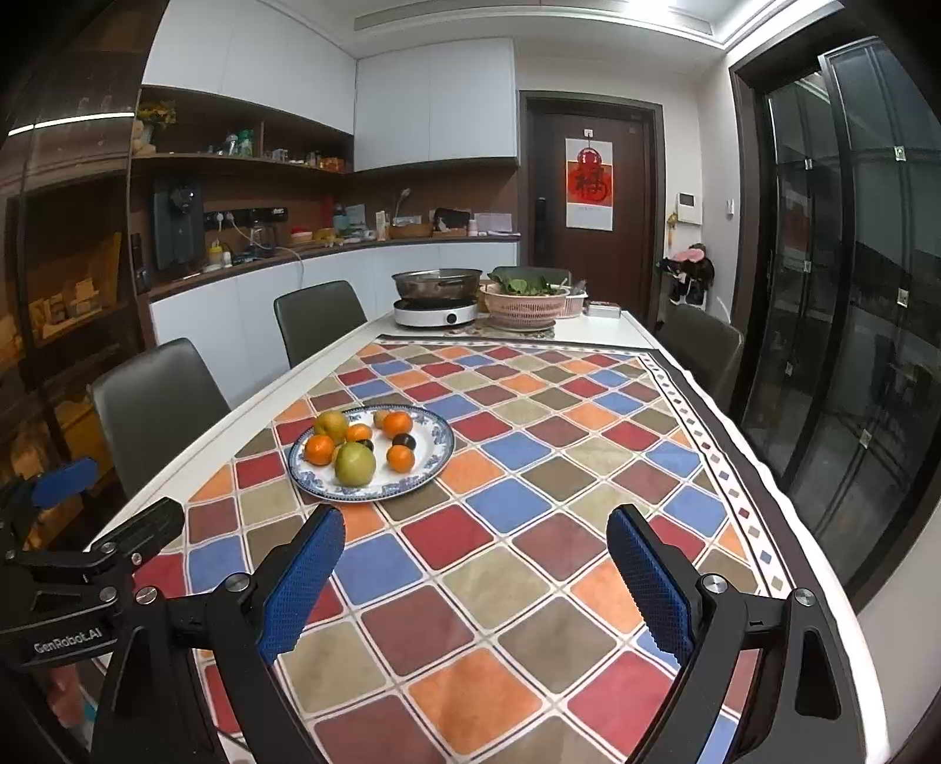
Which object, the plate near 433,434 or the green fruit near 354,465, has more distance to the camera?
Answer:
the plate
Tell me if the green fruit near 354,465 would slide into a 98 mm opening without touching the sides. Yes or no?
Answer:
yes
